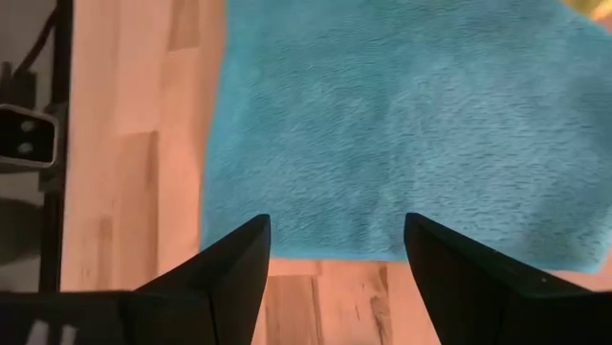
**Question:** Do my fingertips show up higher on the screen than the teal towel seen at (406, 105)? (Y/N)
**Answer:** N.

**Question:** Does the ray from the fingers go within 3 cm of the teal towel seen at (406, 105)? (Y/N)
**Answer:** N.

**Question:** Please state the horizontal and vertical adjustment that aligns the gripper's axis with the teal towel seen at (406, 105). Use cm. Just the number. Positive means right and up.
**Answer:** 5.5, 2.4

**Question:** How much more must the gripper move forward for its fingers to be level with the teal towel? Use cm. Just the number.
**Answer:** 12.5

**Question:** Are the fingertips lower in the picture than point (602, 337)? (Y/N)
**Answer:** N.

